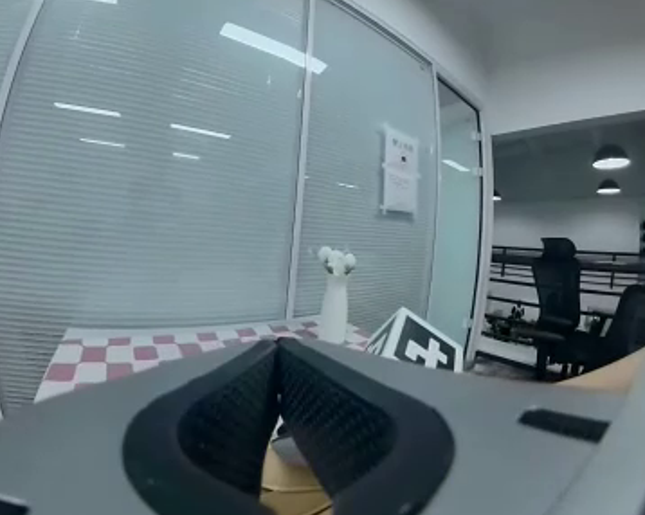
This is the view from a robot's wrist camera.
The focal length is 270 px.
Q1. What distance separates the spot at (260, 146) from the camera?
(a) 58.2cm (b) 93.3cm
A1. b

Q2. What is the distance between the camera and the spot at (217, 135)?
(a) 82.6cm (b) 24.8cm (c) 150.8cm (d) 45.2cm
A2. a

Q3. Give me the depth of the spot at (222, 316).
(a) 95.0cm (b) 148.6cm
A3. a

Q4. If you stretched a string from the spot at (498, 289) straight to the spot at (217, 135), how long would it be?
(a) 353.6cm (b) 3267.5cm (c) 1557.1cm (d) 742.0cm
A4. a

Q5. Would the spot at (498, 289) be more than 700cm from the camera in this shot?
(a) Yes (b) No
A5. b

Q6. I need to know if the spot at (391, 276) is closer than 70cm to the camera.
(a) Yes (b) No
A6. b

